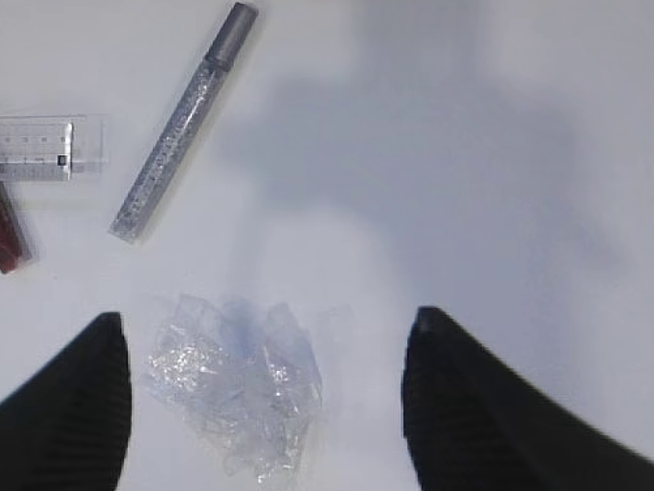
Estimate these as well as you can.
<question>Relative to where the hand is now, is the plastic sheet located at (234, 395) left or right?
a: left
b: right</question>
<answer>a</answer>
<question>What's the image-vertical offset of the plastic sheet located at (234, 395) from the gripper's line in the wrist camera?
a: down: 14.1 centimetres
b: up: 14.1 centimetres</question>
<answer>a</answer>
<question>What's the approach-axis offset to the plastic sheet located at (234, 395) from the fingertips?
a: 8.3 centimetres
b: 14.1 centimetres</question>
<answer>b</answer>
